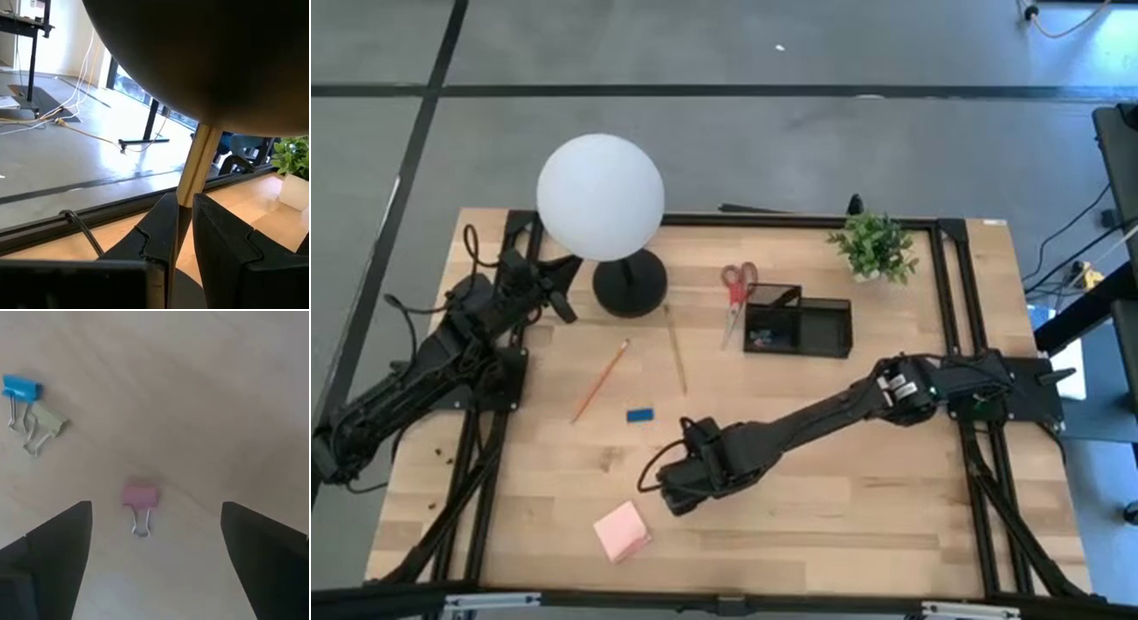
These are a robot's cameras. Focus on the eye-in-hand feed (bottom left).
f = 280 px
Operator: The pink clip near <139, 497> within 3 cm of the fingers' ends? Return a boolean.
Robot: True
